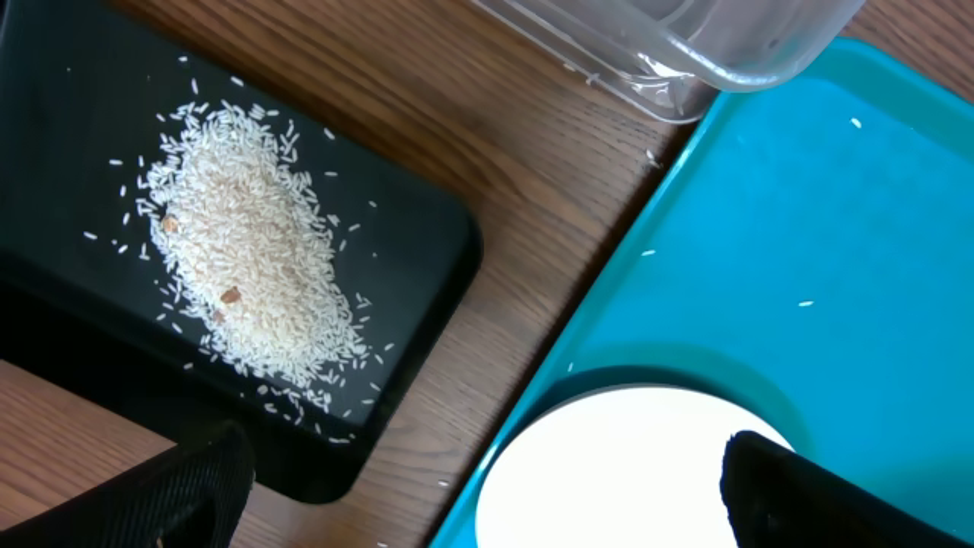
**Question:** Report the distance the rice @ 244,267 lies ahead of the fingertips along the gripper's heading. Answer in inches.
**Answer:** 6.8

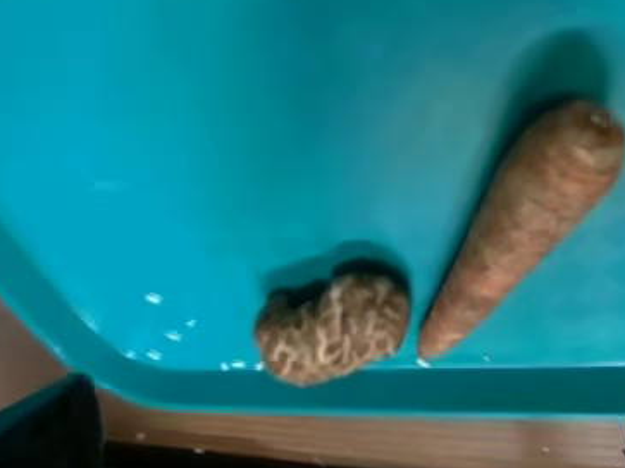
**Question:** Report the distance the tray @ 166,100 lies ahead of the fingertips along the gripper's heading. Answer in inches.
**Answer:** 4.1

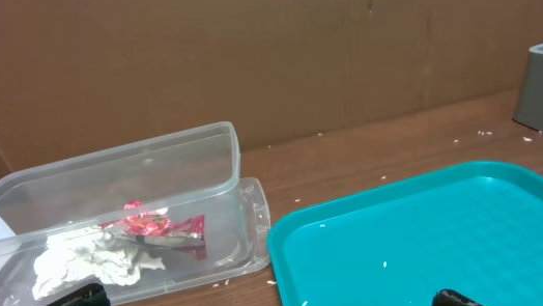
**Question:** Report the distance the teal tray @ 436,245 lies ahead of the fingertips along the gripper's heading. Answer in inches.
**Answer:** 7.6

